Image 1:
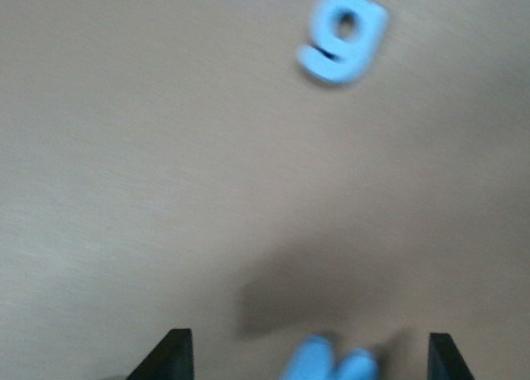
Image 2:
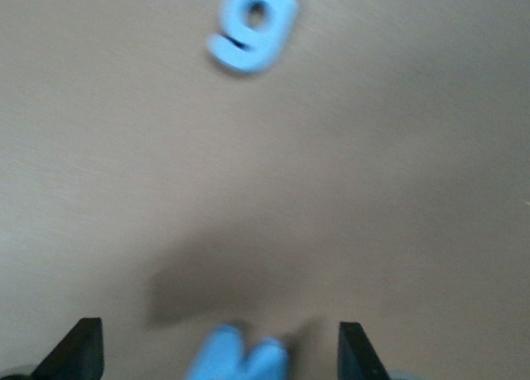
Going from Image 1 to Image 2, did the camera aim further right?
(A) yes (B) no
A
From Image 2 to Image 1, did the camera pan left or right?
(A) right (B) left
B
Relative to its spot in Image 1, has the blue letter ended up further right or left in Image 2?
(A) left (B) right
A
